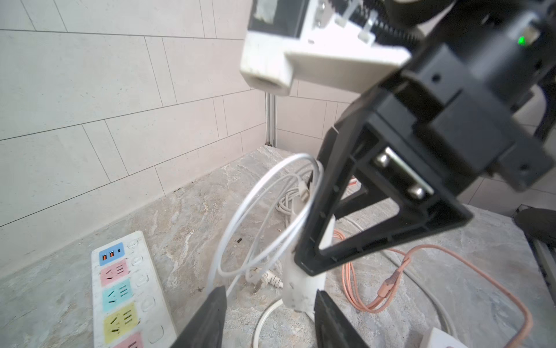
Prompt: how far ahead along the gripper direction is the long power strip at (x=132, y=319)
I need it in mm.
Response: 90 mm

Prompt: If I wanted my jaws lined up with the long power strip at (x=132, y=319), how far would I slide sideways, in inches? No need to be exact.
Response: 7 in left

